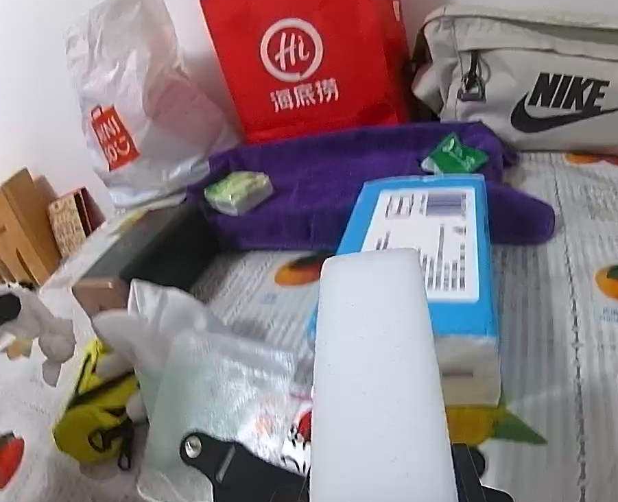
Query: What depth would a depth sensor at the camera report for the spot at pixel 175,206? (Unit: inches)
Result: 15.4
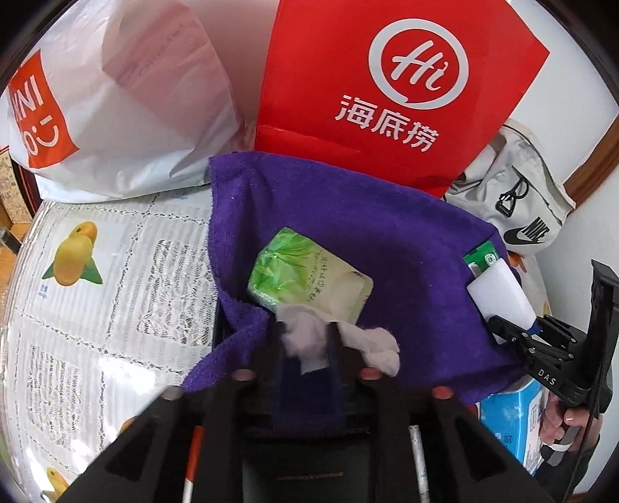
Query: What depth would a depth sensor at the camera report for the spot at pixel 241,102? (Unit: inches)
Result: 7.0
